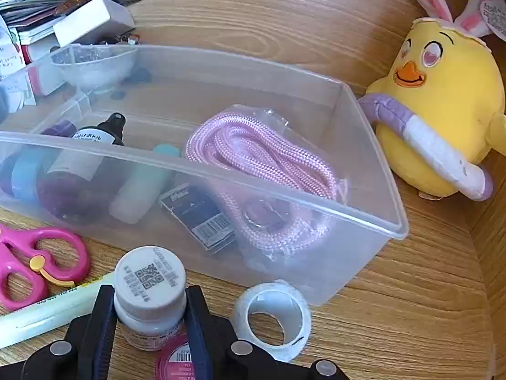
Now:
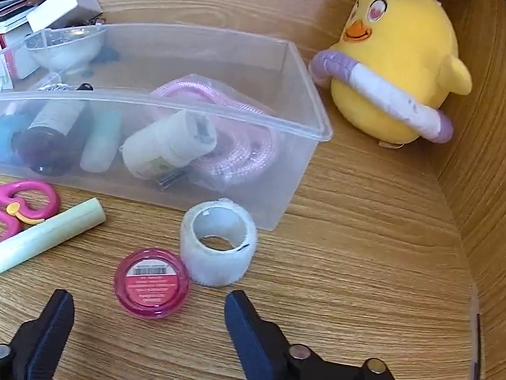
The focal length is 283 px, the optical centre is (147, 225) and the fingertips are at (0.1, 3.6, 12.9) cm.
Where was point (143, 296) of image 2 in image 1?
out of view
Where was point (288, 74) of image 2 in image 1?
[342, 117]
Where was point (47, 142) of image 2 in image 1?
[74, 188]
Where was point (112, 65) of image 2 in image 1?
[146, 87]
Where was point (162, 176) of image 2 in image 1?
[208, 241]
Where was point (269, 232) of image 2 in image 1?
[318, 308]
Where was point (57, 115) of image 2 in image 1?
[85, 161]
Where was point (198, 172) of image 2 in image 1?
[254, 249]
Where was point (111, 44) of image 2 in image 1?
[145, 64]
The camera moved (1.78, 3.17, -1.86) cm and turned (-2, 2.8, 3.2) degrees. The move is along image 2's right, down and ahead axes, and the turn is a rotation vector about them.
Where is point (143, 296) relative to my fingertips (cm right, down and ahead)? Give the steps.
Match in image 1: out of view, so can't triangulate
Estimated depth ≈ 12.8 cm
Right of the camera = (x − centre x) × depth ÷ focal length = (143 − 147) × 12.8 ÷ 283 = -0.2 cm
Down from the camera = (y − centre y) × depth ÷ focal length = (296 − 225) × 12.8 ÷ 283 = 3.2 cm
Offset = (right, down, depth) − fingertips = (-0.2, 3.2, 12.8) − (0.1, 3.6, 12.9) = (-0.3, -0.4, -0.1) cm
Would the fingertips close on that exact spot? yes
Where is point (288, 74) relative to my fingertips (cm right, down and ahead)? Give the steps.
Match in image 1: (342, 117)
Lens distortion: too large to triangulate
Estimated depth ≈ 17.8 cm
Right of the camera ≈ 11.0 cm
Down from the camera ≈ -11.8 cm
Offset = (right, down, depth) − fingertips = (11.0, -11.8, 17.8) − (0.1, 3.6, 12.9) = (10.9, -15.4, 4.9) cm
Would the fingertips close on that exact spot? no
